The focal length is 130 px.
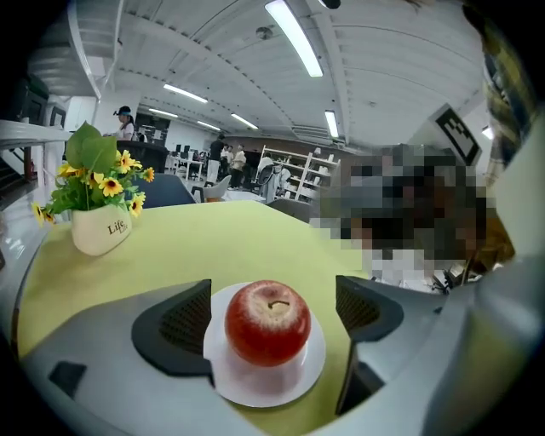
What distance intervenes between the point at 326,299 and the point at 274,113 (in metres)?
4.526

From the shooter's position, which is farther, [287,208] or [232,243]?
[287,208]

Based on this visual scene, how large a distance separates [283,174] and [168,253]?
3046mm

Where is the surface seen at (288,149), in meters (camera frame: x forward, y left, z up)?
(4.477, -0.508, 2.554)

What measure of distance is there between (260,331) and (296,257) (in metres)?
0.249

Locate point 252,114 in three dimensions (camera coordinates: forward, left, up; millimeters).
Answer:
(3744, 772, 3591)

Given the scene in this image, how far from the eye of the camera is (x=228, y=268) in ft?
0.684

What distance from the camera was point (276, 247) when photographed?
1.081 ft

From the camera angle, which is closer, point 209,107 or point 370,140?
point 370,140

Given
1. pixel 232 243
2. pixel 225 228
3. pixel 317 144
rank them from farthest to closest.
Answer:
pixel 317 144
pixel 225 228
pixel 232 243

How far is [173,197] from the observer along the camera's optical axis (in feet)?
1.795

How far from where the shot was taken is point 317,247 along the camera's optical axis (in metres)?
0.391

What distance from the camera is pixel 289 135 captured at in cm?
441.9

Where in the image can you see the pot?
[100, 230]

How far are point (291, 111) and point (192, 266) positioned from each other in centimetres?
432.6

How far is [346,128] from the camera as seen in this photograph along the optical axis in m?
2.693

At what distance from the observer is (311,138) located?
4.022 metres

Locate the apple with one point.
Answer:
[268,322]

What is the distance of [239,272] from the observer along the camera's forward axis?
0.679ft
